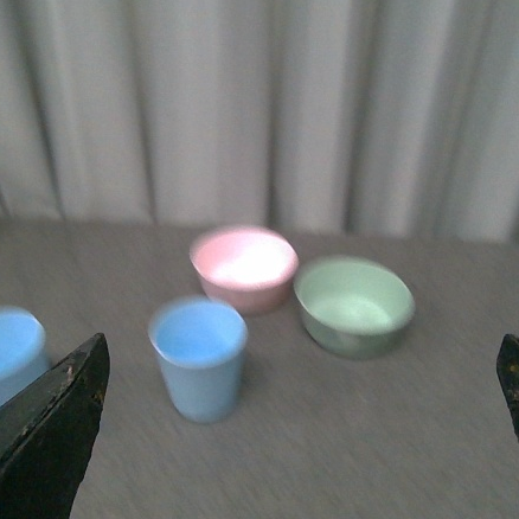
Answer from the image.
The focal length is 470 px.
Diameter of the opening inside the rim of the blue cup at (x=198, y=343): 0.071 metres
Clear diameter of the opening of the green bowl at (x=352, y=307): 0.110 metres
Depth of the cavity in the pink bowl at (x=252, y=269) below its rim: 0.044 metres
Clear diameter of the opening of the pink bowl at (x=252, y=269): 0.115 metres
